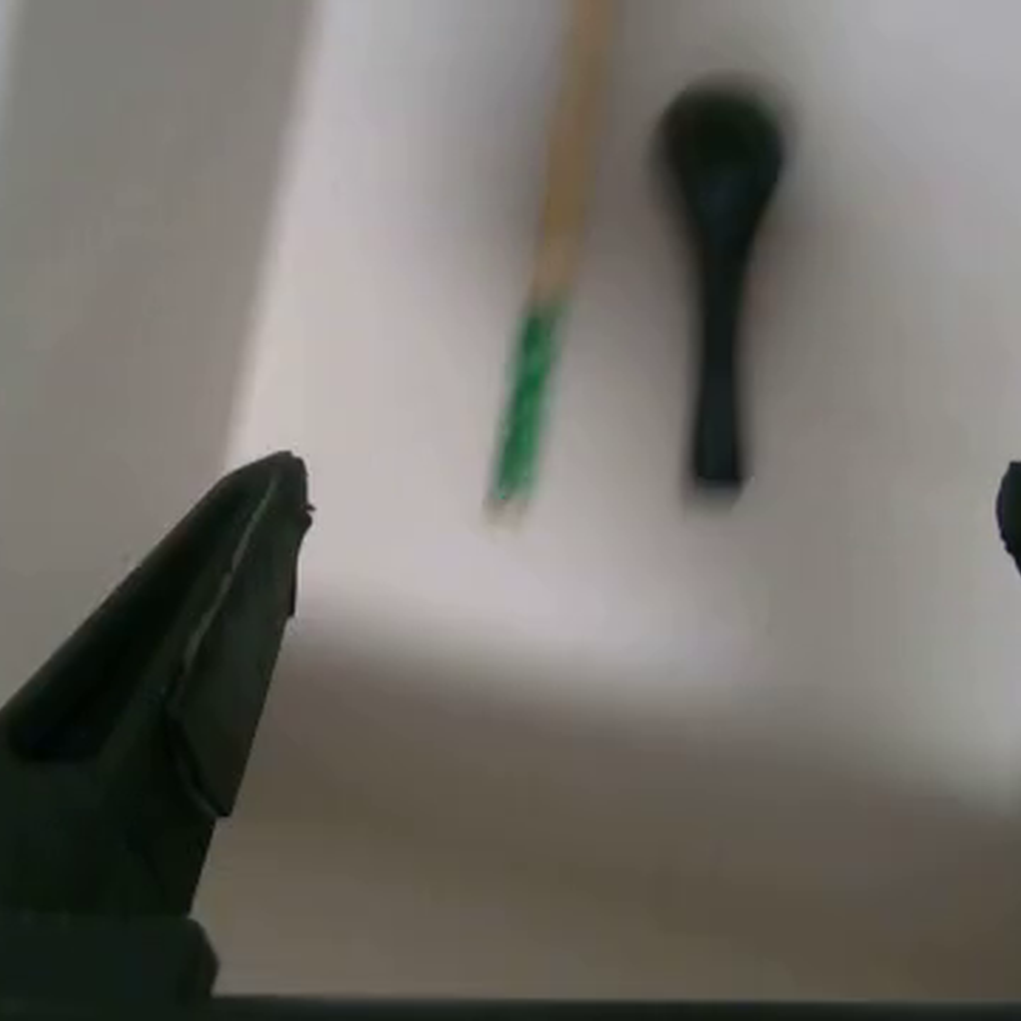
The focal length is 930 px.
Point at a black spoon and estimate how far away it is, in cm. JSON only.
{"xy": [718, 129], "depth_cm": 31.4}
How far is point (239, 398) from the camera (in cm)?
33.9
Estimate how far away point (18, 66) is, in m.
0.210
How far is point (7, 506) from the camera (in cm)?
23.6
